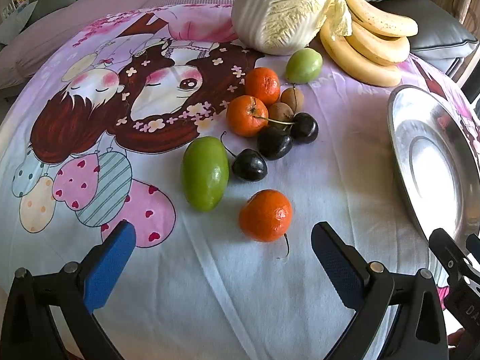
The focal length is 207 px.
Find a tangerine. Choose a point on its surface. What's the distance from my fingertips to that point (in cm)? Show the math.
Where the fingertips would meet: at (222, 218), depth ≈ 13.1 cm
Tangerine: at (266, 215), depth ≈ 12.6 cm
Ahead = object depth - fingertip depth = 12.6 - 13.1 = -0.5 cm
Right of the fingertips ≈ 2.8 cm
Down from the fingertips ≈ -0.2 cm
Straight-line distance = √(ahead² + right² + down²) = √((-0.5)² + 2.8² + (-0.2)²) = 2.9 cm
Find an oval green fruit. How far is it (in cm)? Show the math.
Pixel: (205, 173)
Edge pixels: (205, 136), (205, 212)
Size in pixels = 212 - 136 = 76 px
Physical size ≈ 5.5 cm
Depth = focal length × physical size / size in pixels = 207 × 5.5 / 76 = 15.0 cm
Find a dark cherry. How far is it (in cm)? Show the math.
Pixel: (250, 165)
Edge pixels: (242, 180), (247, 148)
Size in pixels = √((247 - 242)² + (180 - 148)²) = 32 px
Physical size ≈ 2.5 cm
Depth = focal length × physical size / size in pixels = 207 × 2.5 / 32 = 16.2 cm
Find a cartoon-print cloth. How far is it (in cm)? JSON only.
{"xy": [190, 286], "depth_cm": 12.8}
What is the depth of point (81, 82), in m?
0.217
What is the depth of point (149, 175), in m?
0.169
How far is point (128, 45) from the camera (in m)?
0.256
